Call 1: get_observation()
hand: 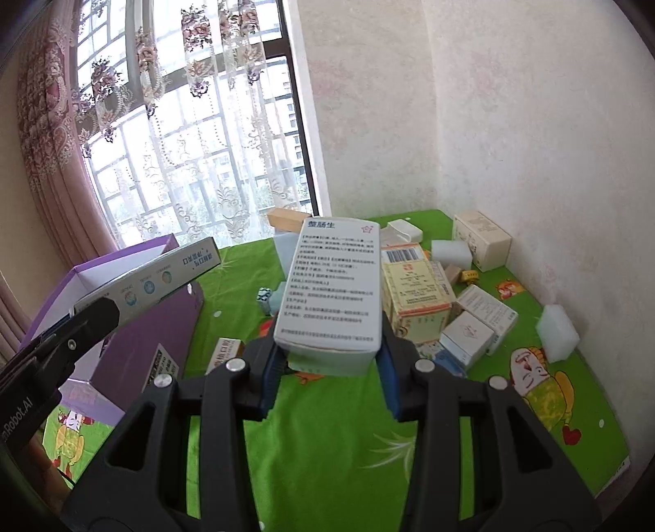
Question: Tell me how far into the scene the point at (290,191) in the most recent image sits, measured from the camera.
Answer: 790 millimeters.

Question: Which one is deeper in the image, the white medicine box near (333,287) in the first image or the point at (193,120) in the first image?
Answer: The point at (193,120) in the first image.

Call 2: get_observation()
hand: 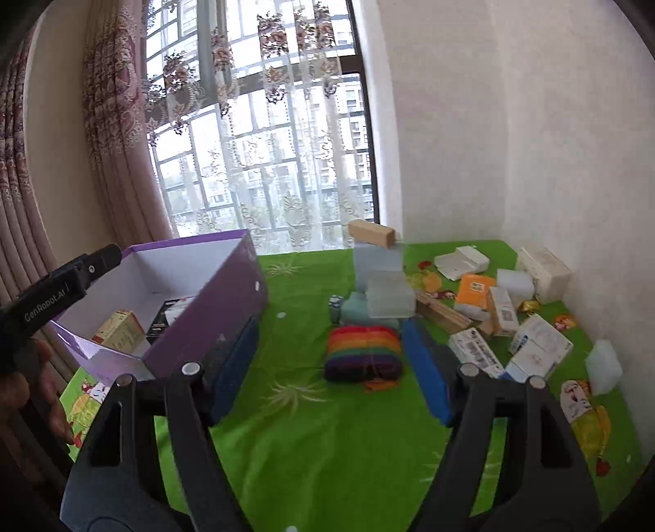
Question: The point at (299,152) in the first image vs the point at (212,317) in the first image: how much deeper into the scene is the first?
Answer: 644 millimeters.

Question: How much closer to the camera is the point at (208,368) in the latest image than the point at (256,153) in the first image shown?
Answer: 647 millimeters.

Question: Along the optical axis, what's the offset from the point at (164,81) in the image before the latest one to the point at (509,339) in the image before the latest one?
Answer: -281 millimeters.

